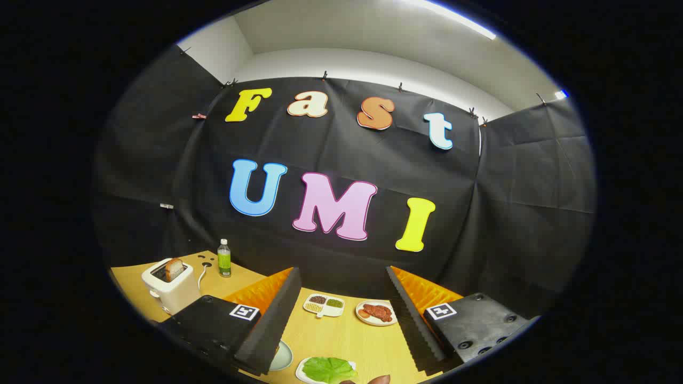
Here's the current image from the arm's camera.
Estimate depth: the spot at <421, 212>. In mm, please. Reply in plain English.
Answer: About 806 millimeters.
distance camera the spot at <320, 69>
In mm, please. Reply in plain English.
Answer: That's 896 millimeters.
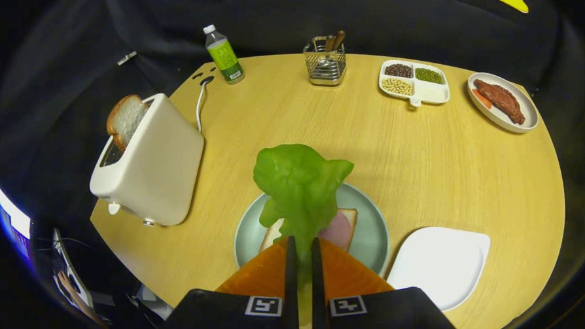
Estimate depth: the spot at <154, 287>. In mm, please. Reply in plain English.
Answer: About 282 millimeters.
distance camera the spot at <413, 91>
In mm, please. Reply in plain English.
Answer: That's 364 millimeters.
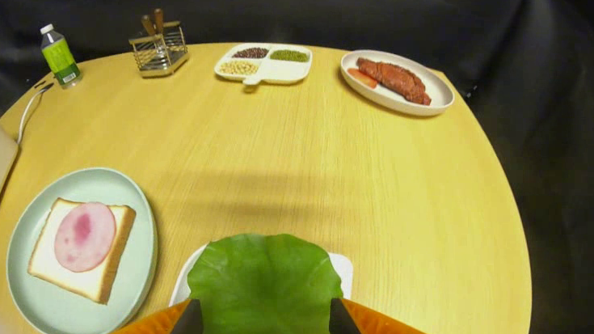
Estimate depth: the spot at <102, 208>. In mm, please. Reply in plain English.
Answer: About 208 millimeters.
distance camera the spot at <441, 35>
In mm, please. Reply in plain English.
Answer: That's 506 millimeters.
